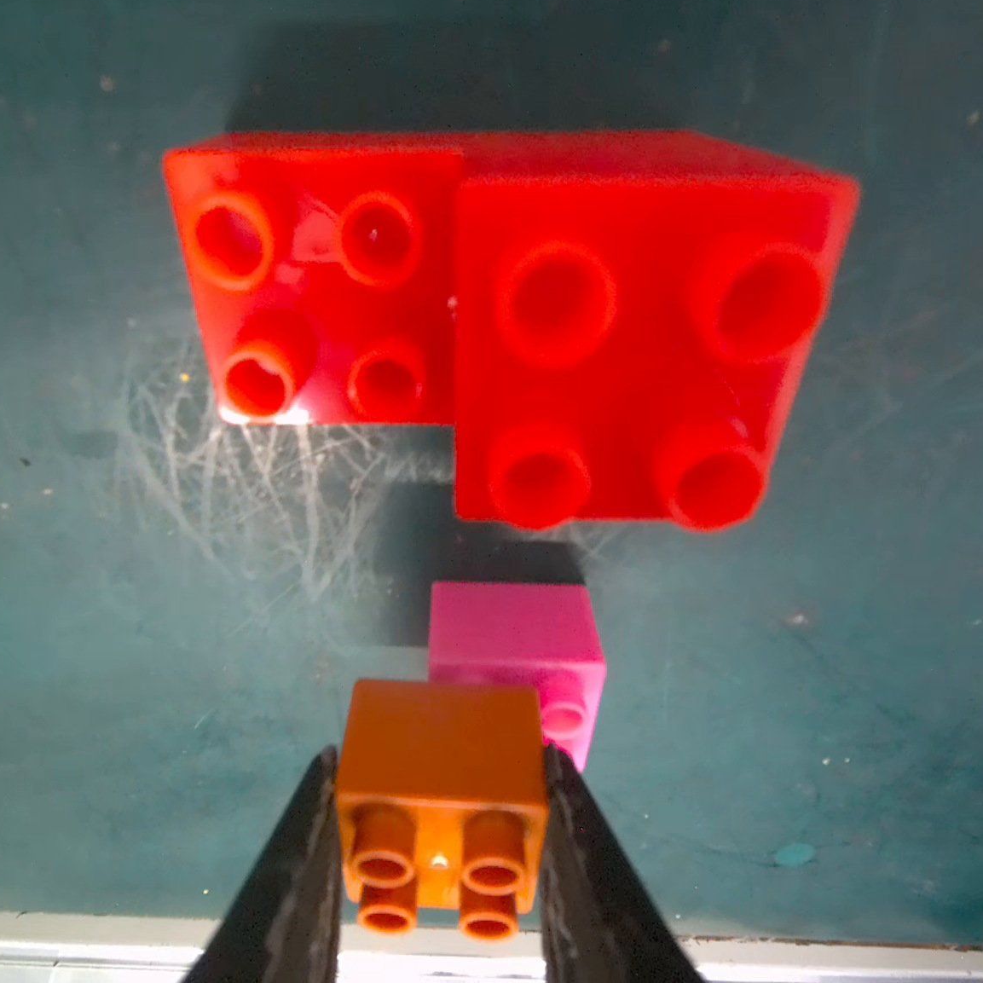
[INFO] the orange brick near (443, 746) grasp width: 2.9cm
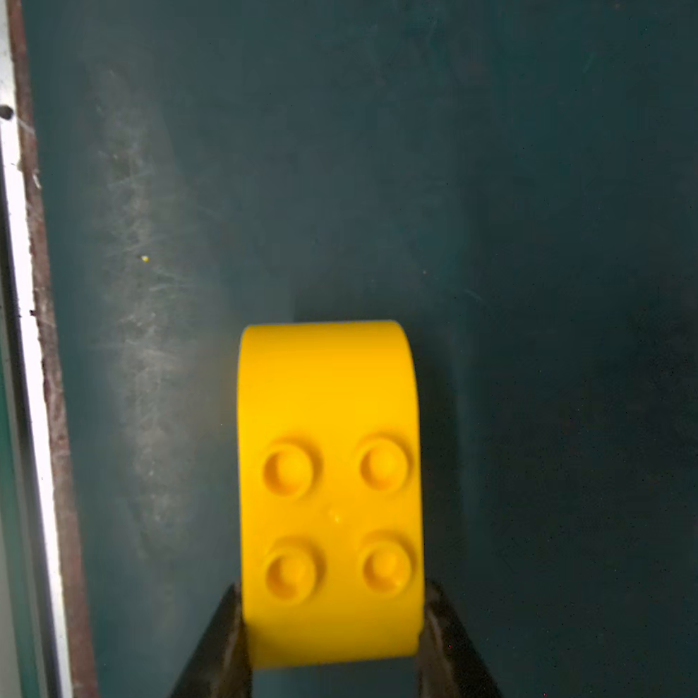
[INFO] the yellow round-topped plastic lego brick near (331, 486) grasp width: 3.2cm
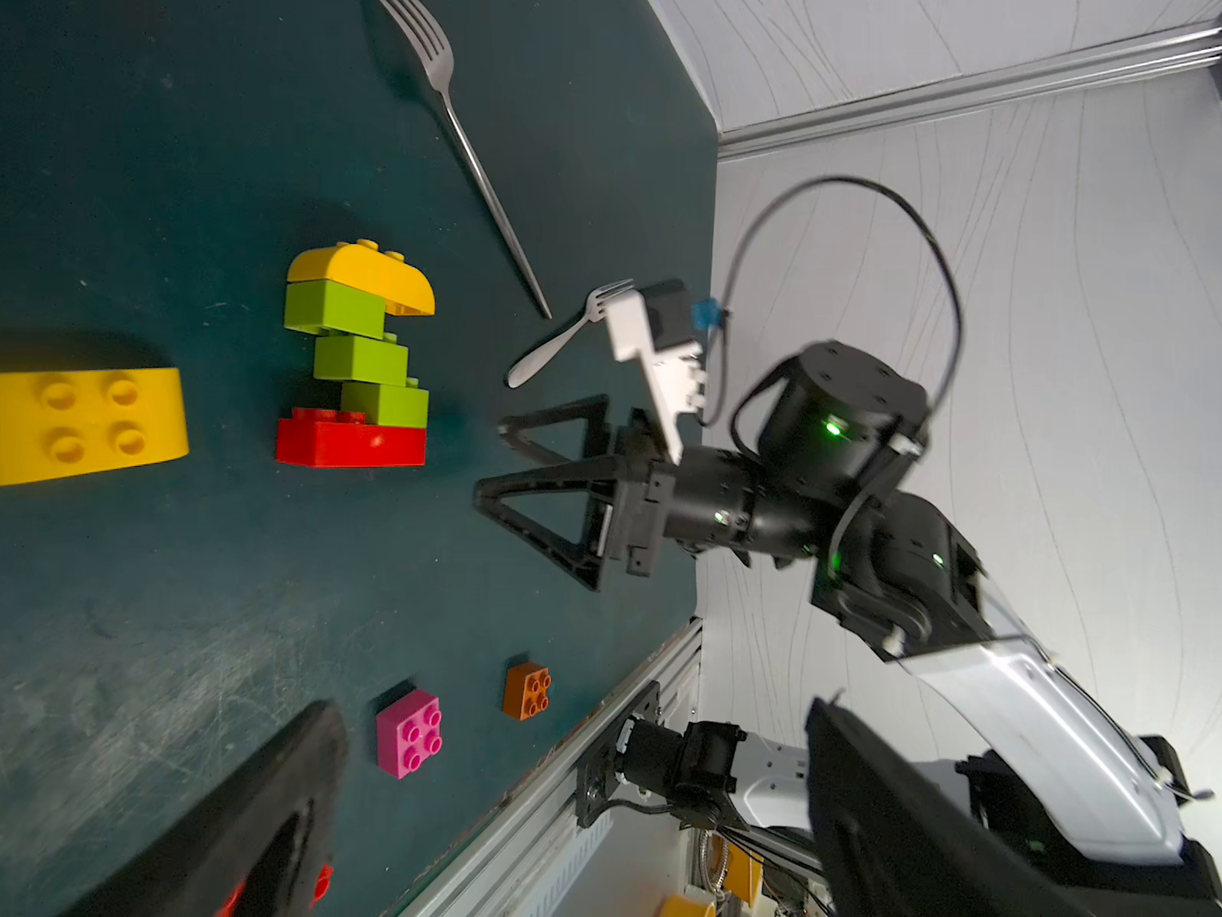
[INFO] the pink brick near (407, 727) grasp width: 3.6cm
